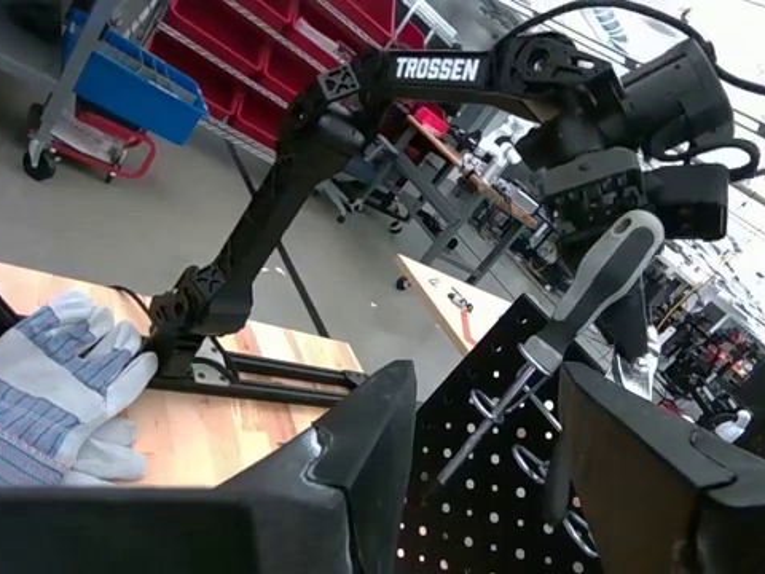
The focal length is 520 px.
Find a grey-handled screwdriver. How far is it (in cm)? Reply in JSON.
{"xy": [620, 254], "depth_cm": 27.3}
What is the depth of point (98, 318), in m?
0.574
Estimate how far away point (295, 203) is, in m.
0.547
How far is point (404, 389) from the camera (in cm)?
8.9
